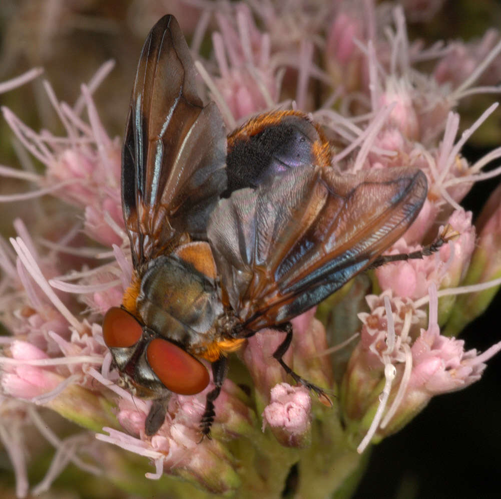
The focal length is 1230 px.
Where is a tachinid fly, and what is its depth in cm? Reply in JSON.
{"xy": [231, 229], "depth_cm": 4.1}
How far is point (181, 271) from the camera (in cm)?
4.1
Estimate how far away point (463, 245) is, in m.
0.046
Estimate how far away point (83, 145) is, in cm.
5.4
